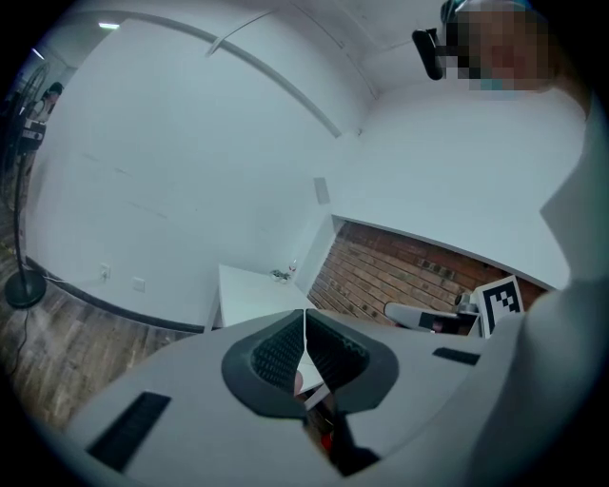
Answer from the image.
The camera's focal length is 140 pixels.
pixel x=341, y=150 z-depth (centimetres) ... 121.4
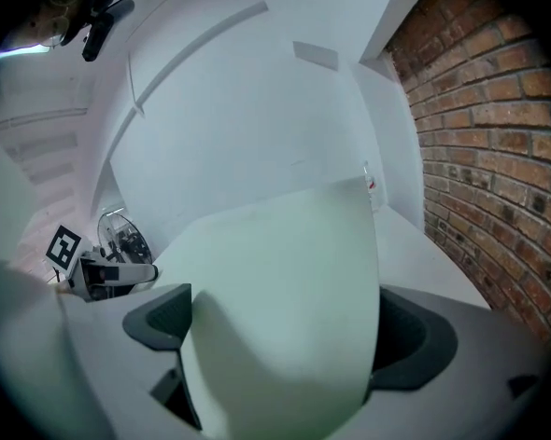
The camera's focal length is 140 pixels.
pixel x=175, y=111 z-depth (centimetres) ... 73.2
